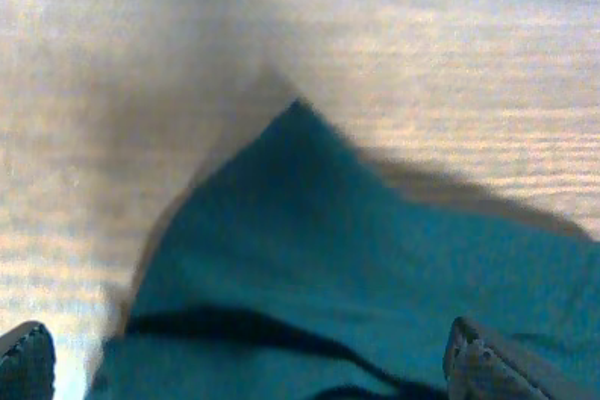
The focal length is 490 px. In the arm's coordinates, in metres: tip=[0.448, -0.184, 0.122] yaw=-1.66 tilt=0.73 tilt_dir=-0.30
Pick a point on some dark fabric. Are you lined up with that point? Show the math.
Dark fabric: at (315, 276)
Going straight down, the gripper lands at: (183, 319)
Offset right in the image ~ 0.060 m
Offset up in the image ~ 0.018 m
Image right, in the arm's axes = (cos(yaw), sin(yaw)) = (cos(-1.66), sin(-1.66)) = (-0.089, -0.996)
Image up, in the arm's axes = (-sin(yaw), cos(yaw)) = (0.996, -0.089)
Move = offset right * image right + offset up * image up = 0.060 * (-0.089, -0.996) + 0.018 * (0.996, -0.089) = (0.013, -0.061) m
Target = tip + move = (0.448, -0.184) + (0.013, -0.061) = (0.461, -0.245) m
Length of the move = sqrt(0.013**2 + (-0.061)**2) = 0.062 m
Lined up (within 0.02 m)? 0.062 >= 0.02, so no
